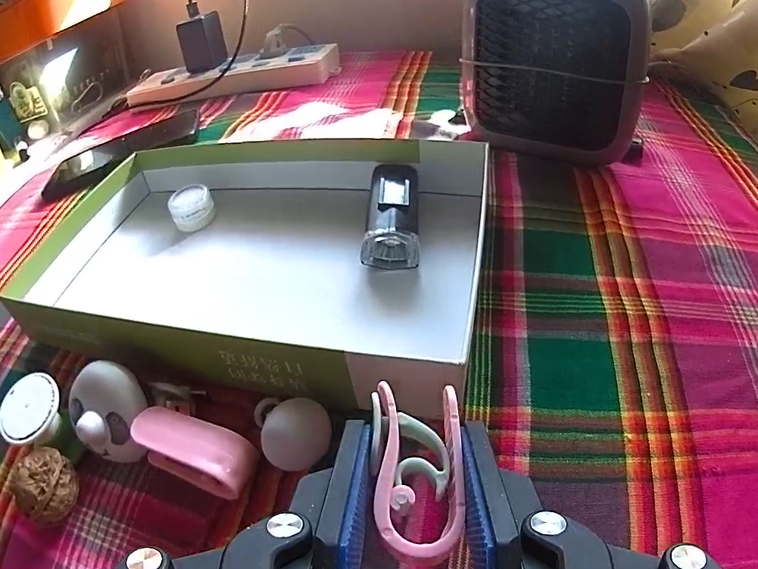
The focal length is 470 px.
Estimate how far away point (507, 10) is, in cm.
22.8
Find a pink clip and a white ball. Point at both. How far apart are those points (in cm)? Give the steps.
Pink clip: at (198, 451), depth: about 13.9 cm
White ball: at (296, 432), depth: about 14.4 cm
Difference in the image plane: about 3.4 cm
Depth difference = 14.4 - 13.9 = 0.5 cm
Straight-line distance = sqrt(difference in the image plane^2 + depth difference^2) = sqrt(3.4^2 + 0.5^2) = 3.4 cm
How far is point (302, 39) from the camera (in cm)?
47.9
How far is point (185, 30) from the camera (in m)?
0.399
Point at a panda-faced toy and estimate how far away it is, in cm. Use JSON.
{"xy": [110, 417], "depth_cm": 14.9}
